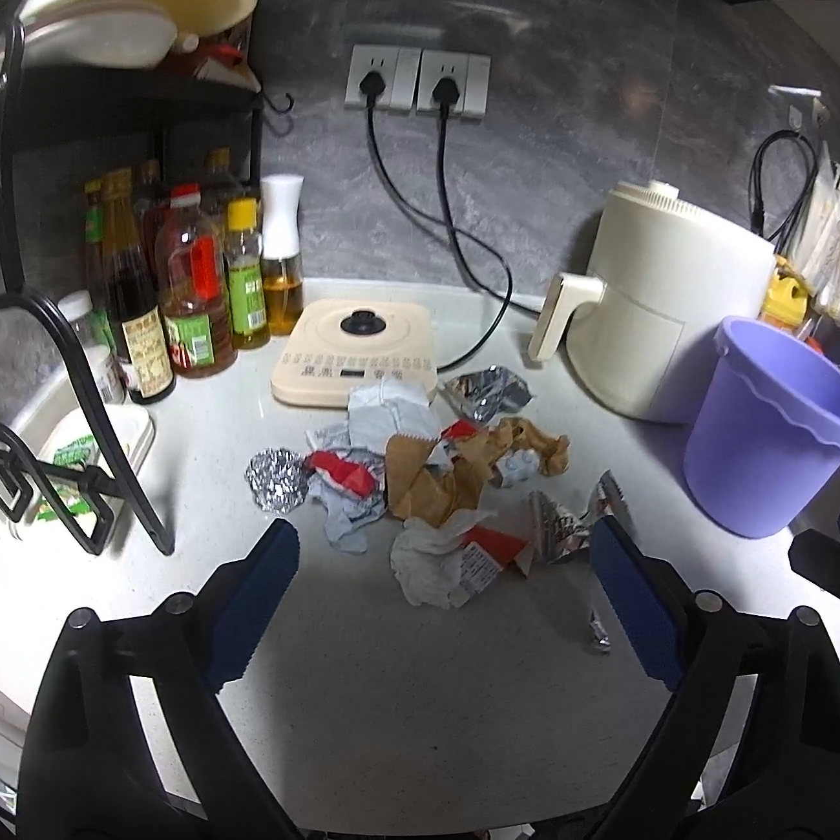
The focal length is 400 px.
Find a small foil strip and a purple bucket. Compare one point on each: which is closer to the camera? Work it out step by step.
Small foil strip: at (480, 395), depth ≈ 38.4 cm
Purple bucket: at (782, 418), depth ≈ 22.1 cm
Depths: 22.1 < 38.4
Answer: purple bucket
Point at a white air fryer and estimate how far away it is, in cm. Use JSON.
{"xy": [670, 267], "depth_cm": 32.5}
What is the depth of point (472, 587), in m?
0.242
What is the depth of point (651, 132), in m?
0.403
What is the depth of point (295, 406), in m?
0.382
